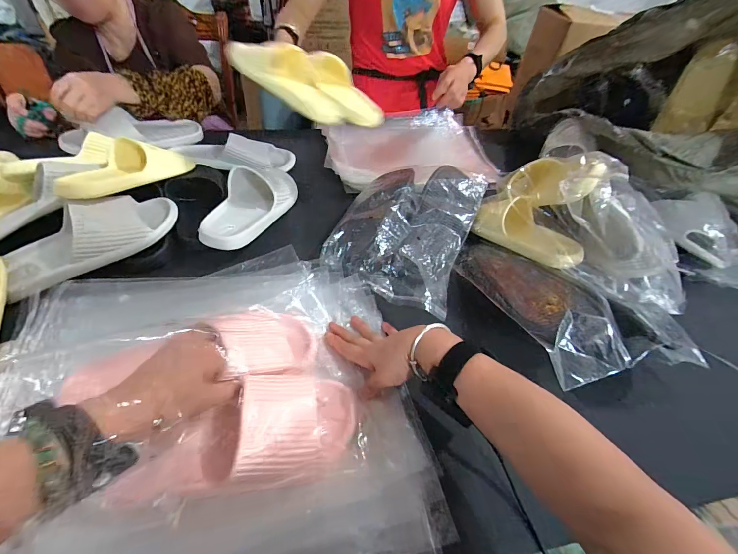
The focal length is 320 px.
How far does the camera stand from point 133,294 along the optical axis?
1.487 feet

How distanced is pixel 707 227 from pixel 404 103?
72.7 centimetres

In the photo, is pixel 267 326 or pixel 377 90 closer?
pixel 267 326

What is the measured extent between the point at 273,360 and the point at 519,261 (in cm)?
42.7

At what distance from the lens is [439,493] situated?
34.9cm

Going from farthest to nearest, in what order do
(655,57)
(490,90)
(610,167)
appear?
(490,90) > (655,57) > (610,167)

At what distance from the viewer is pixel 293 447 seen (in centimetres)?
32.7

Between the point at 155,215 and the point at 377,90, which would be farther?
the point at 377,90

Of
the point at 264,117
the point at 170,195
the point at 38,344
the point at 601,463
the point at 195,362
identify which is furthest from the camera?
the point at 264,117

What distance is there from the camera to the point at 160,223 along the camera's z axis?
556mm

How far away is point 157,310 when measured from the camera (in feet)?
1.47

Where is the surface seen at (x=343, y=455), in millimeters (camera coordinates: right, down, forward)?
(-27, 188, 341)

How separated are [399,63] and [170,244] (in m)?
0.72

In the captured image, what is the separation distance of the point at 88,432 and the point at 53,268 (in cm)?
40.2

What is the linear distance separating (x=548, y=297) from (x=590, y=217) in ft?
0.49

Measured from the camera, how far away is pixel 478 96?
2.14 meters

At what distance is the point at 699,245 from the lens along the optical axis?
60.1 cm

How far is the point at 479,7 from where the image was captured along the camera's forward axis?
2.743 ft

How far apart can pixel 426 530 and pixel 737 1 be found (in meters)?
1.01

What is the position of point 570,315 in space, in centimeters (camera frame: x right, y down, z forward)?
(25.9, 5.0, 41.7)

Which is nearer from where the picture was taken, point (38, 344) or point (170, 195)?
point (38, 344)

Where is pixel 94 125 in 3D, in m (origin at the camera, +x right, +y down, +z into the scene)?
(-0.583, -0.323, 0.689)

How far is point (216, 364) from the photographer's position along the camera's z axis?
32.7 cm
